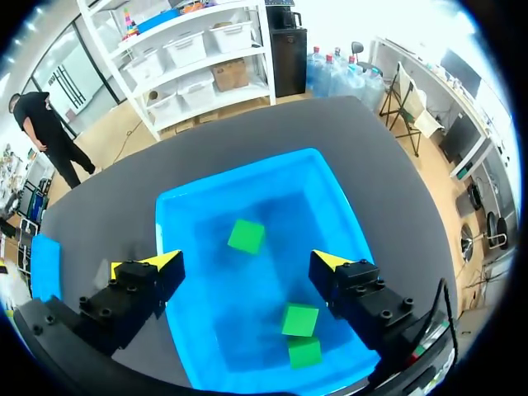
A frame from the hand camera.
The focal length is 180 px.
the single green cube located at x=246, y=236 width (real) = 3.2 centimeters
